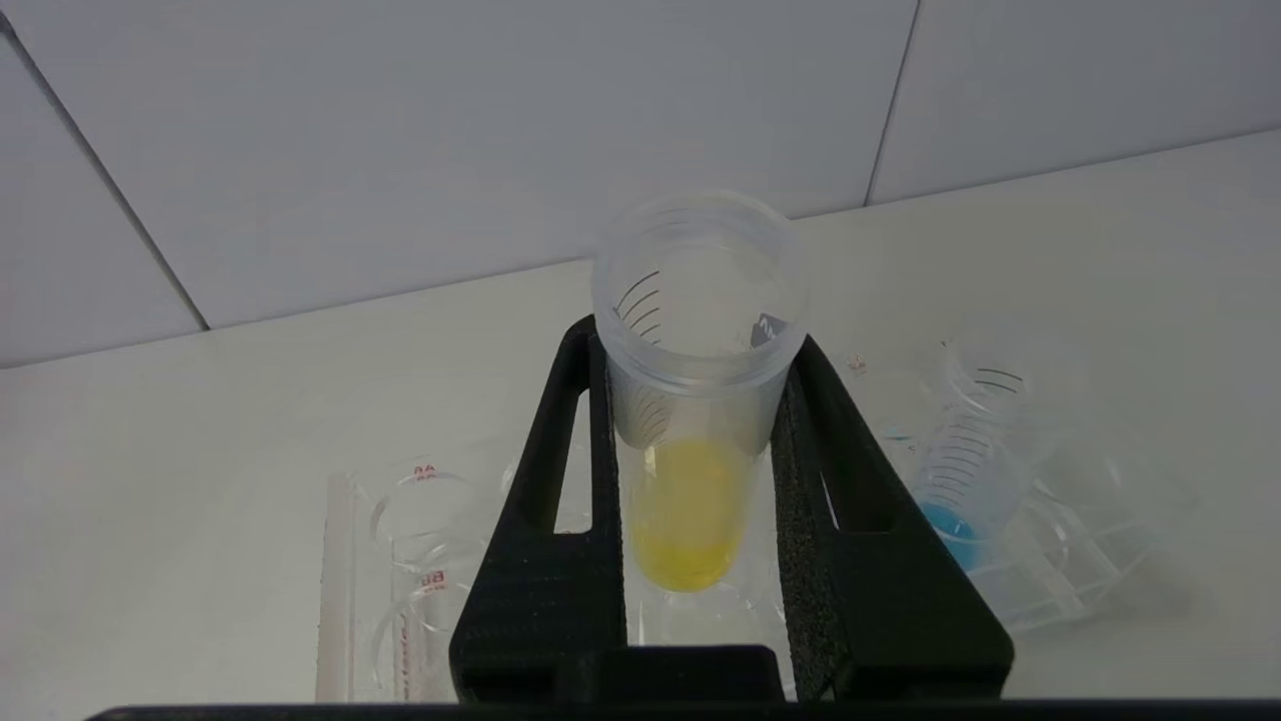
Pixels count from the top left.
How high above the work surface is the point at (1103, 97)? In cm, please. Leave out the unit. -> 5.0
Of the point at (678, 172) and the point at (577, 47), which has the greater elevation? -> point at (577, 47)
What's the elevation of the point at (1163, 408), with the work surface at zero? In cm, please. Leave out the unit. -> 0.0
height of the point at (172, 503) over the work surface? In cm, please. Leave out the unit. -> 0.0
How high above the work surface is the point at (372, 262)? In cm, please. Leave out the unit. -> 2.4
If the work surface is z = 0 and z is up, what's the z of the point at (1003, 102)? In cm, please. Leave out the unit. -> 5.8
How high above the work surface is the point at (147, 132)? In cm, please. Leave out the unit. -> 10.9
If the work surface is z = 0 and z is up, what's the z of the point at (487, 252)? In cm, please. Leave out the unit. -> 1.7
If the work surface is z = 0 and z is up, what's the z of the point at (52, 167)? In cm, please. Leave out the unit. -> 10.0
